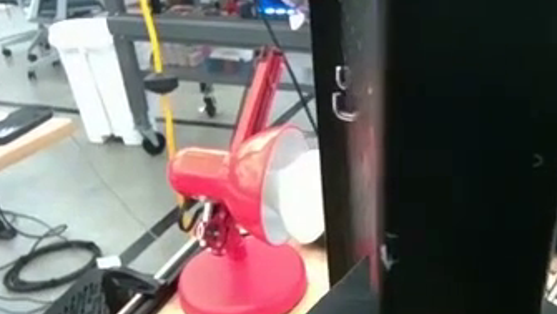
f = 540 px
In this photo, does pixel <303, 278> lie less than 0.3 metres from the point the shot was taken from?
No
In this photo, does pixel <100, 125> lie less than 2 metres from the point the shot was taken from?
No
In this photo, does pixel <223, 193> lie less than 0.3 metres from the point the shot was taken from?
No
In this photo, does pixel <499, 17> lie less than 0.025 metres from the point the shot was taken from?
No
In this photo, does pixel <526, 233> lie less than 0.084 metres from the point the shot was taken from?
Yes
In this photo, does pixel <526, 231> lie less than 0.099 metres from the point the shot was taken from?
Yes
